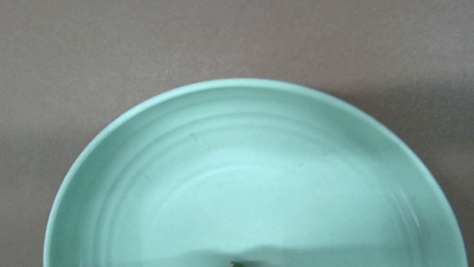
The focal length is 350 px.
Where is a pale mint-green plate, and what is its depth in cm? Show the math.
Location: (269, 174)
Edge pixels: (56, 196), (461, 238)
Size in the image = √((461 - 56)² + (238 - 196)²) = 407 px
Actual size ≈ 17.9 cm
Depth = focal length · actual size / size in the image = 350 · 17.9 / 407 = 15.4 cm
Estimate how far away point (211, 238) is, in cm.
18.0
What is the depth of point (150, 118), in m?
0.153
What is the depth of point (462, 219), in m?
0.170
